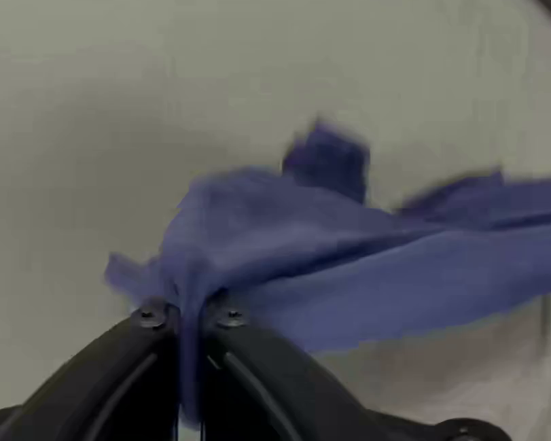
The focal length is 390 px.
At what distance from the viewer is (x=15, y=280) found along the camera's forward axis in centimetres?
36.4

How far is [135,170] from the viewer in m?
0.450

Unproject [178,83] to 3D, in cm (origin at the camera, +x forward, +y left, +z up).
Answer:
(52.0, 13.8, 19.7)

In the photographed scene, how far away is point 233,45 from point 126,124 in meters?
0.230

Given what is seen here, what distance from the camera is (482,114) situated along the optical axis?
62.8 cm

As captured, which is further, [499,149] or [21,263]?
[499,149]

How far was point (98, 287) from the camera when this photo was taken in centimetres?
38.7

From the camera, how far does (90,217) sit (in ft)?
1.359

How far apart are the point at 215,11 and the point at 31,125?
37.7cm

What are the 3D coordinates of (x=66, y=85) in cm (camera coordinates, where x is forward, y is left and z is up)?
(47.7, 30.0, 18.8)

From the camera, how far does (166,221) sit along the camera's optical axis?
1.430 ft

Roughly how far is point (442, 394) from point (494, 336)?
10.9cm

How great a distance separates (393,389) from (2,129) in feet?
1.945

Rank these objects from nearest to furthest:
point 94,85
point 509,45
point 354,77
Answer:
point 94,85 → point 354,77 → point 509,45

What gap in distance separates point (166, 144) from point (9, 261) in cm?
24.4

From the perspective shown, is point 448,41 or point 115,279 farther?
point 448,41

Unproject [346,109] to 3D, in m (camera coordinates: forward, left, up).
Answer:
(0.564, -0.110, 0.162)

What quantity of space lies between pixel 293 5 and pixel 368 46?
16.5cm

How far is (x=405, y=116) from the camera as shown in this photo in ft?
1.913

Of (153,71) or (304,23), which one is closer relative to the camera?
(153,71)

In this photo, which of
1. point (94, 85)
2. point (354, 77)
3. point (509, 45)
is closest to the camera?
point (94, 85)

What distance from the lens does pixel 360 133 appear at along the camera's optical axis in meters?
0.549

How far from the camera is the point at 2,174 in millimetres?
404
